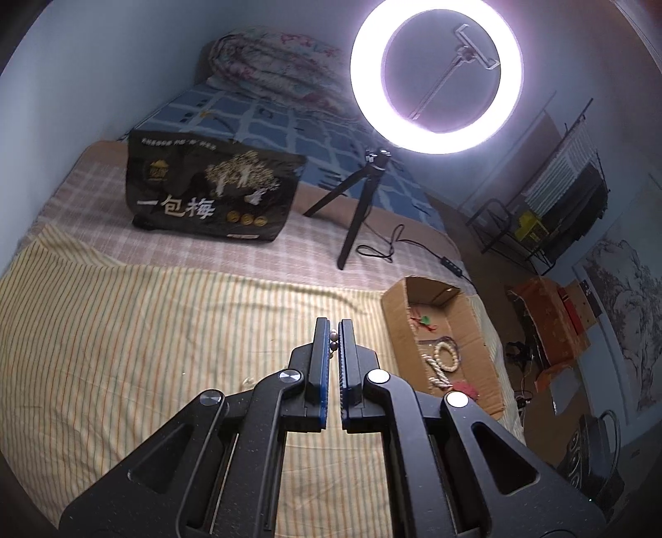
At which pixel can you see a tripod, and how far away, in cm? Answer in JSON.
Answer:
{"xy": [360, 211], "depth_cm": 39.6}

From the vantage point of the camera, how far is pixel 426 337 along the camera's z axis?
40.1 centimetres

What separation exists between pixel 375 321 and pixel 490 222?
95.30 inches

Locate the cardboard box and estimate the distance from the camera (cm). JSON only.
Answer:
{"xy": [393, 306], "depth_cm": 37.4}

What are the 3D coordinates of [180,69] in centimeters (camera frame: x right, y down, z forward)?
(-50.0, -63.6, 55.0)

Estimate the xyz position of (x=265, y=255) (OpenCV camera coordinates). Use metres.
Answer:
(-0.097, -0.008, 0.370)

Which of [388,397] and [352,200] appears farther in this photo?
[352,200]

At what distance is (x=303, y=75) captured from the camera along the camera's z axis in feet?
2.658

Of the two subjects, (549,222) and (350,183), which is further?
(549,222)

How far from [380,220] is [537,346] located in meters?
1.592

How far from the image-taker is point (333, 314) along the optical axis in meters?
0.354

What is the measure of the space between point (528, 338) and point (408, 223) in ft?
3.606

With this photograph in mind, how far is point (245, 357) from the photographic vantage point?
0.260 meters

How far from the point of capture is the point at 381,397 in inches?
2.68

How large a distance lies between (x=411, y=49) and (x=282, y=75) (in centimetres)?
80.6

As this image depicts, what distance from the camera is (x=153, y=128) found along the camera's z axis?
462 mm

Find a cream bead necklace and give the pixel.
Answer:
(333, 344)

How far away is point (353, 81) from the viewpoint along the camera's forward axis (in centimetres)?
24.2

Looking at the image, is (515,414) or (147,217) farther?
(515,414)

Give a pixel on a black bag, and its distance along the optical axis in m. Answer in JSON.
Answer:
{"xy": [207, 194], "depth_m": 0.295}

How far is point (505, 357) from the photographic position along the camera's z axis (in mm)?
1053
